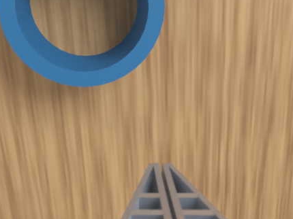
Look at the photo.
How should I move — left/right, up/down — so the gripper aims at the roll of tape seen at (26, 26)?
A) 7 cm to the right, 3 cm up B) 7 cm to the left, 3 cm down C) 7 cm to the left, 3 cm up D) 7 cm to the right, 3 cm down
C) 7 cm to the left, 3 cm up

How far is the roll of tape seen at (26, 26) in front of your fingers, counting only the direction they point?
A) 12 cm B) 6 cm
A) 12 cm

